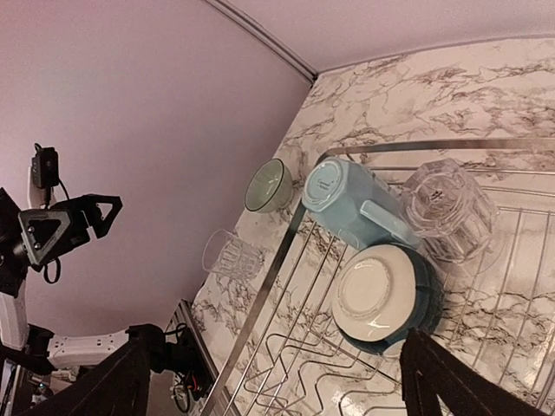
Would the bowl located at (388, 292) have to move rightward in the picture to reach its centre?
No.

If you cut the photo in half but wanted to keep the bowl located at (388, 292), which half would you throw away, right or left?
Left.

